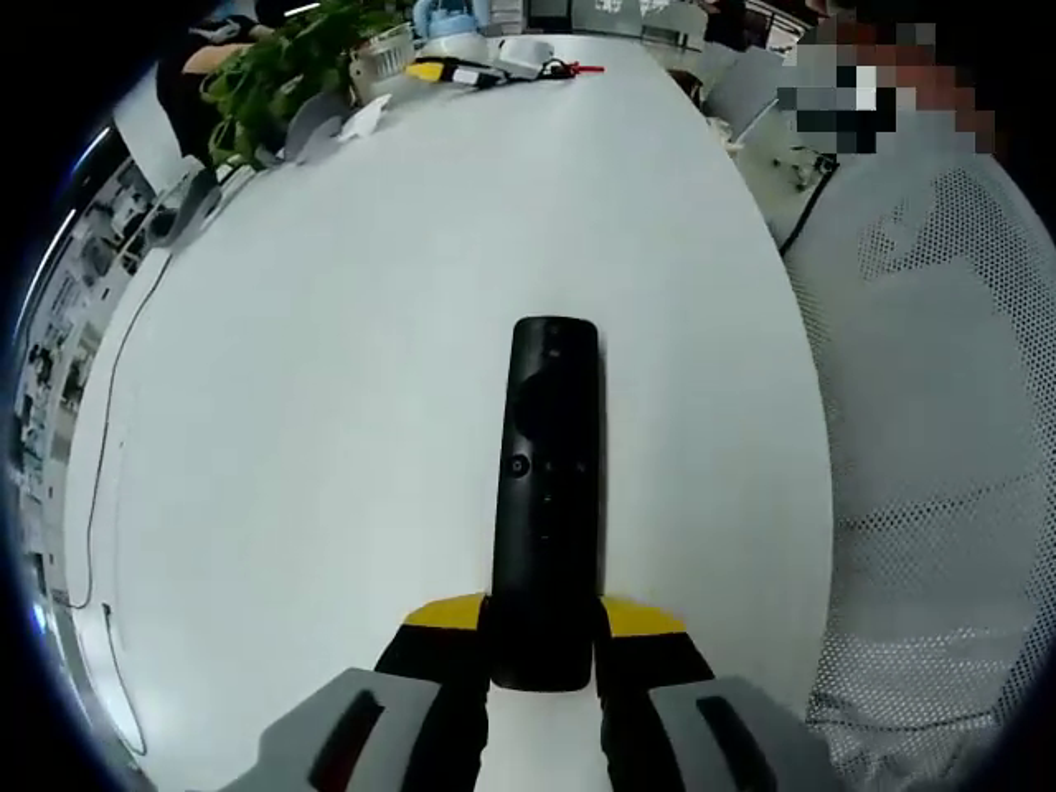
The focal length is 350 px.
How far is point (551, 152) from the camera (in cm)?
22.2
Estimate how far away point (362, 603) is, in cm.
12.1
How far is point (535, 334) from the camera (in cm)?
12.7
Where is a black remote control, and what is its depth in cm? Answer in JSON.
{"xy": [545, 565], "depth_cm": 10.5}
